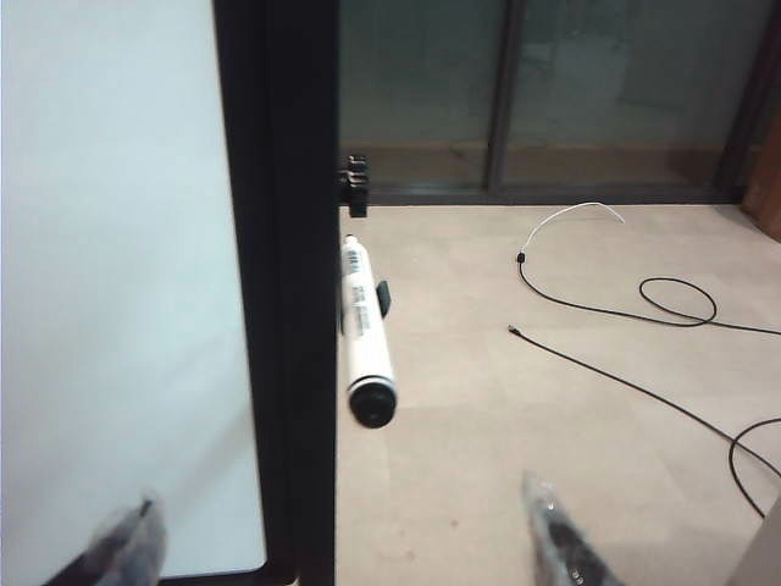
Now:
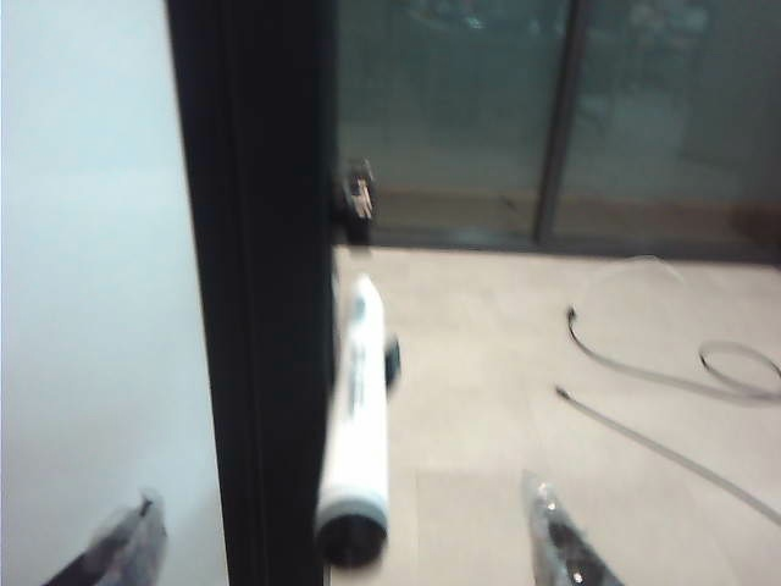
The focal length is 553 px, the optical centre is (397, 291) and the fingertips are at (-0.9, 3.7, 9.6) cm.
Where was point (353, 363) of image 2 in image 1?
[356, 300]
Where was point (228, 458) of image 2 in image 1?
[259, 380]
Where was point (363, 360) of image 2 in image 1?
[363, 297]
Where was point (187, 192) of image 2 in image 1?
[228, 177]
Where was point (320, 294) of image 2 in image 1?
[332, 253]
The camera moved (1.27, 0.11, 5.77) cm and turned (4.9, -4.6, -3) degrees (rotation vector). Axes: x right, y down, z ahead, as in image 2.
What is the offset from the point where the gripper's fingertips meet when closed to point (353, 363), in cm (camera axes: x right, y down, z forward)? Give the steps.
Same point in image 1: (356, 300)
Lens distortion: small
With the camera's turn undone = (356, 300) rotated by (-4.9, 4.6, 3) degrees = (399, 346)
Parallax in x = 399 - 353 = 46 px
Pixels from centre = 399 - 397 = 2 px
Depth = (focal length × move right - pixels from centre × move ahead) / parallax = (553 × 1.27 - 2 × 5.77) / 46 = (702.31 - 11.54) / 46 = 690.77 / 46 = 15.0 cm
Right of the camera = (x - centre x) × depth / focal length = (353 - 397) × 15.0 / 553 = -1.2 cm
Down from the camera = (y - centre y) × depth / focal length = (363 - 291) × 15.0 / 553 = 2.0 cm
Offset = (right, down, depth) - fingertips = (-1.2, 2.0, 15.0) - (-0.9, 3.7, 9.6) = (-0.3, -1.7, 5.4) cm
Would closing now pinch that exact spot? no
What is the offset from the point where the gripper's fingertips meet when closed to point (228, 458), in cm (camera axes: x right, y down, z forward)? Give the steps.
Same point in image 1: (259, 380)
Lens distortion: small
With the camera's turn undone = (259, 380) rotated by (-4.9, 4.6, 3) degrees = (298, 421)
Parallax in x = 298 - 228 = 70 px
Pixels from centre = 298 - 397 = -99 px
Depth = (focal length × move right - pixels from centre × move ahead) / parallax = (553 × 1.27 - (-99) × 5.77) / 70 = (702.31 - (-571.23)) / 70 = 1273.54 / 70 = 18.2 cm
Right of the camera = (x - centre x) × depth / focal length = (228 - 397) × 18.2 / 553 = -5.6 cm
Down from the camera = (y - centre y) × depth / focal length = (458 - 291) × 18.2 / 553 = 5.5 cm
Offset = (right, down, depth) - fingertips = (-5.6, 5.5, 18.2) - (-0.9, 3.7, 9.6) = (-4.7, 1.8, 8.6) cm
Would closing now pinch that exact spot? no
